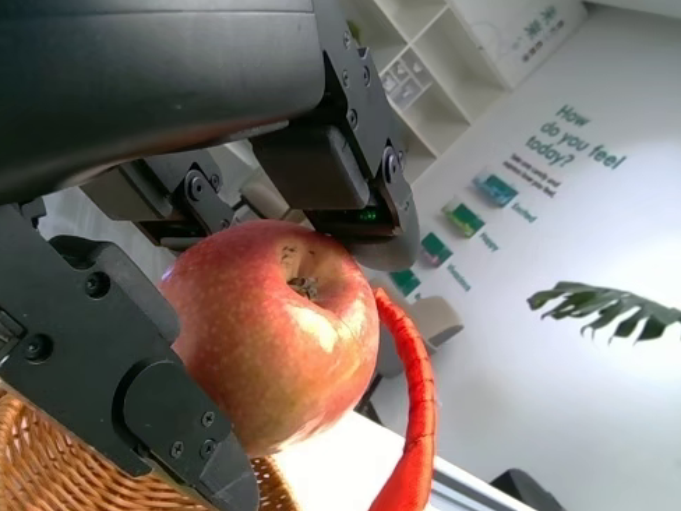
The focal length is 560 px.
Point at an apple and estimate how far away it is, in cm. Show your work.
Location: (272, 302)
Endpoints: (219, 233), (335, 419)
Size in pixels = sqrt((335 - 219)**2 + (419 - 233)**2) = 219 px
Physical size ~ 5.8 cm
Distance from the camera = focal length * physical size / size in pixels = 560 * 5.8 / 219 = 14.8 cm
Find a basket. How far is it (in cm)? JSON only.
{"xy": [27, 485], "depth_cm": 24.7}
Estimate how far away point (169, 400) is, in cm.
10.2
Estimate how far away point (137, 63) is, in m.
0.069
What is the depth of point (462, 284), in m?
3.276
